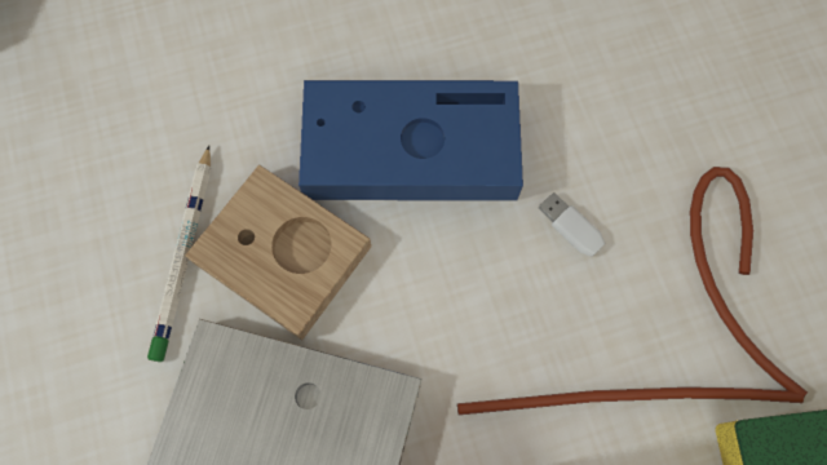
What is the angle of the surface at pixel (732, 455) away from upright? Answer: Approx. 1°
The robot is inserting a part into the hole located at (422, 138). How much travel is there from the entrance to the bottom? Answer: Approx. 0.5 cm
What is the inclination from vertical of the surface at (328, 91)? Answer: Approx. 90°
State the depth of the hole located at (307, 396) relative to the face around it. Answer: Approx. 0.8 cm
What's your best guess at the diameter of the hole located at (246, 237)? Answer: Approx. 0.9 cm
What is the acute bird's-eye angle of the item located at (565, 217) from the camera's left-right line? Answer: Approx. 47°
